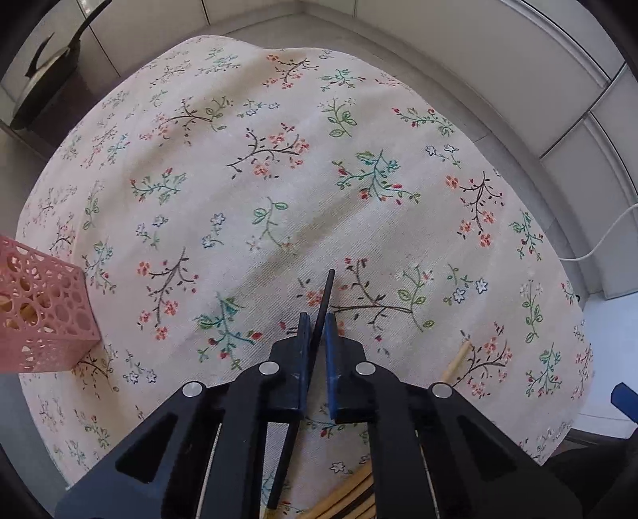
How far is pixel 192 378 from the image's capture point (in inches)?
4.68

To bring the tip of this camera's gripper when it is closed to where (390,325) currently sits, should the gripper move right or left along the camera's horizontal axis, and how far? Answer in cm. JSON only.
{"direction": "right", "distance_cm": 3.9}

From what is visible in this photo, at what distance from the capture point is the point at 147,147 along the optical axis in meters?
0.15

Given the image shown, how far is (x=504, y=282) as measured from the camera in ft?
0.43

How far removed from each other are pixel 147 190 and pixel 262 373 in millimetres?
162

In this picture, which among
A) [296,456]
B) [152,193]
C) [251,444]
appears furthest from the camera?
[152,193]

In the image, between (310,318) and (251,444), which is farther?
(310,318)

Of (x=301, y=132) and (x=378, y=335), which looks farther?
(x=301, y=132)

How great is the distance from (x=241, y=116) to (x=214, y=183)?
0.07m

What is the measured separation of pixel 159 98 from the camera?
0.17 m

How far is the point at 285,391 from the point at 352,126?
0.552ft

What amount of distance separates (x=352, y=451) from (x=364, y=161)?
18.0 cm

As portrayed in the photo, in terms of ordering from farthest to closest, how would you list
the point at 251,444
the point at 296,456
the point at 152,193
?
the point at 152,193 → the point at 296,456 → the point at 251,444

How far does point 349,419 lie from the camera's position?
2.63 inches

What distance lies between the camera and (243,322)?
0.13 m

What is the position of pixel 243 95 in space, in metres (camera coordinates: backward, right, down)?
(-0.170, -0.065, -0.143)

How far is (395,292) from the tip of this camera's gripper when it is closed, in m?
0.05

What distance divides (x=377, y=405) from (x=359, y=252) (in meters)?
0.09

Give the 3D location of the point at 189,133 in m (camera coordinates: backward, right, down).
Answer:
(-0.158, -0.104, -0.102)

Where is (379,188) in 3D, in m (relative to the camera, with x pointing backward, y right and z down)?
(-0.147, 0.037, -0.045)

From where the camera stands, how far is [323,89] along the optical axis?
0.563ft

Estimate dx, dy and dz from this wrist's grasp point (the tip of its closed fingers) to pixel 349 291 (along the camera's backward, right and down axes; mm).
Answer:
(0, 17, -18)

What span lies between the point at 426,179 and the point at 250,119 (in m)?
0.14

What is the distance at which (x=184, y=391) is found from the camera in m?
0.06

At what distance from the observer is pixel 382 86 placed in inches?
6.82

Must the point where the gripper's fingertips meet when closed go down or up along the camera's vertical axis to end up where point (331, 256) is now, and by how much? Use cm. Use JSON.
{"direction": "up", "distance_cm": 3.7}
